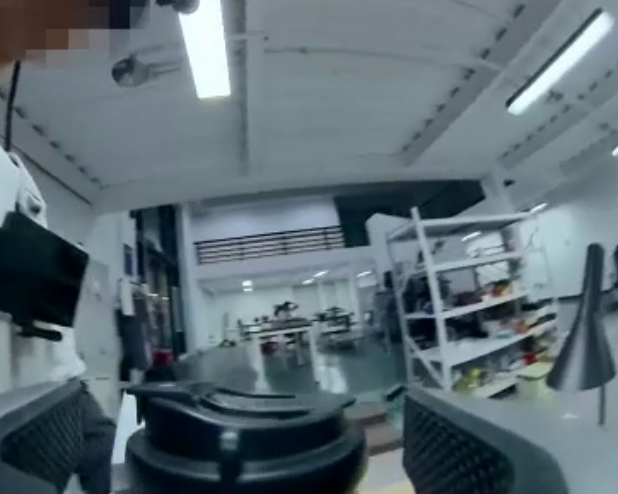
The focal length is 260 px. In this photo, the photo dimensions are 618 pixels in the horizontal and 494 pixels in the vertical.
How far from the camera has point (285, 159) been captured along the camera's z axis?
107.11 inches

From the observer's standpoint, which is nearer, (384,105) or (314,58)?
(314,58)

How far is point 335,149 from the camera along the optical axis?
8.949 feet

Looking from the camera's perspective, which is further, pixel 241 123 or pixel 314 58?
pixel 241 123

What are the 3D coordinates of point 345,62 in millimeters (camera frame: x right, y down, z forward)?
(312, -1277, 1662)

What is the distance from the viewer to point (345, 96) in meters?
1.999

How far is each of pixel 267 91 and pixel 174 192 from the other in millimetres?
1406

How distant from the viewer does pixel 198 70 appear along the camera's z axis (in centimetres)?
110.8

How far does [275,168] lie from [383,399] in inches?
104.38

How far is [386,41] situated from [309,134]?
41.54 inches

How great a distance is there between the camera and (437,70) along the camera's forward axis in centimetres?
184.2

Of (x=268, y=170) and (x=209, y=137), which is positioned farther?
(x=268, y=170)

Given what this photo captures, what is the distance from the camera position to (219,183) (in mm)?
2540

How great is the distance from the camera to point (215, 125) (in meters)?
1.952

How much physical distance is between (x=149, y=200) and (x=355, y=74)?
2.248 metres

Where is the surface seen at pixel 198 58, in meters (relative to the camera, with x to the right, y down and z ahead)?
(-0.482, -0.940, 1.045)

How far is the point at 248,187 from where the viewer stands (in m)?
2.625
